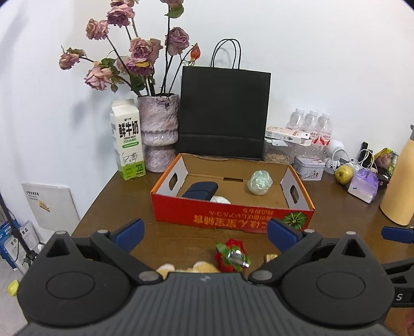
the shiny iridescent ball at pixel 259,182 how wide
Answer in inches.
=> About 2.3 in, judging by the image.
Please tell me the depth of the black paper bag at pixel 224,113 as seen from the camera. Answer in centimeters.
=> Maybe 53.4 cm.
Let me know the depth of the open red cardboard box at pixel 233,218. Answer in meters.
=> Around 0.366 m.
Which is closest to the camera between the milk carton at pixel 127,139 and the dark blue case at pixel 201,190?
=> It looks like the dark blue case is nearer.
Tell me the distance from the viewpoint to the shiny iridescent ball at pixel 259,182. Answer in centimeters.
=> About 48.2 cm from the camera.
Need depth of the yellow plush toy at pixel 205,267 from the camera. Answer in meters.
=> Around 0.238 m.
